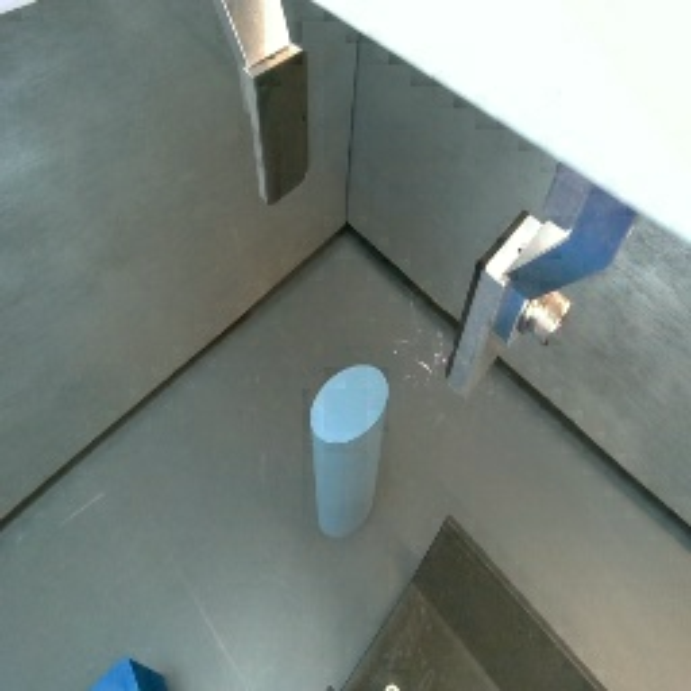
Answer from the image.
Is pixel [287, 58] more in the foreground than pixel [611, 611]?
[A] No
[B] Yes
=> [B] Yes
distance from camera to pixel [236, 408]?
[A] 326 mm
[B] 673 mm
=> [A] 326 mm
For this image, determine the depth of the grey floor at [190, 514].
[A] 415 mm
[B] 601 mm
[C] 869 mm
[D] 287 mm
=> [D] 287 mm
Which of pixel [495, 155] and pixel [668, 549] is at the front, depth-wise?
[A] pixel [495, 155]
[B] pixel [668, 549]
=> [B] pixel [668, 549]
